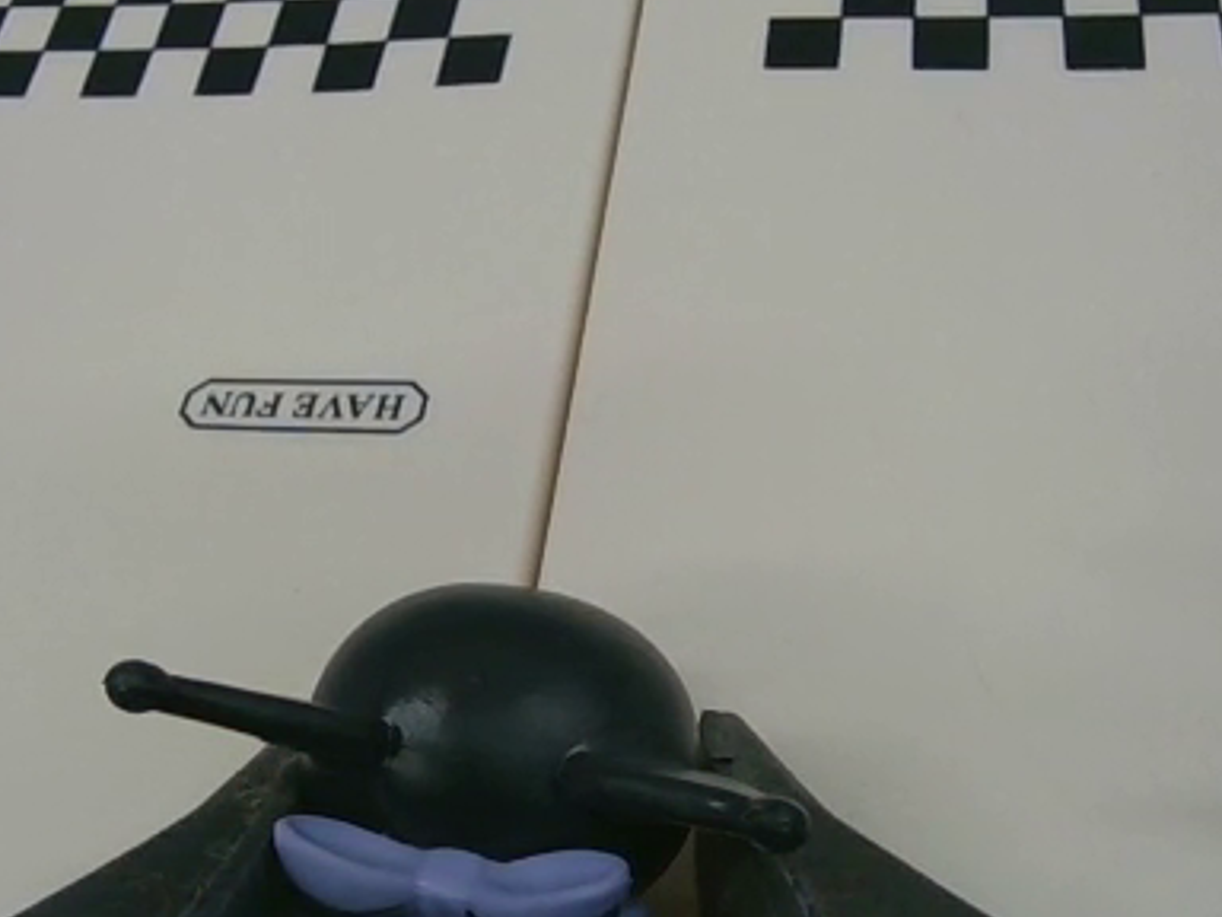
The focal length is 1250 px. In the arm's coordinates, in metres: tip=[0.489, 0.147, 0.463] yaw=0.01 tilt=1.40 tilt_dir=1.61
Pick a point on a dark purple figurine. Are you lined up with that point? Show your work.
Dark purple figurine: at (507, 781)
Where the gripper would land if lowered straight down: (524, 738)
Offset right in the image ≈ 0.006 m
Offset up in the image ≈ -0.017 m
Image right, in the arm's axes = (cos(yaw), sin(yaw)) = (cos(0.01), sin(0.01)) = (1.000, 0.010)
Image up, in the arm's axes = (-sin(yaw), cos(yaw)) = (-0.010, 1.000)
Move = offset right * image right + offset up * image up = 0.006 * (1.000, 0.010) + (-0.017) * (-0.010, 1.000) = (0.006, -0.017) m
New position = tip + move = (0.489, 0.147) + (0.006, -0.017) = (0.495, 0.130) m
Distance to move = sqrt(0.006^2 + (-0.017)^2) = 0.018 m
Lined up (within 0.02 m)? 0.018 < 0.02, so yes
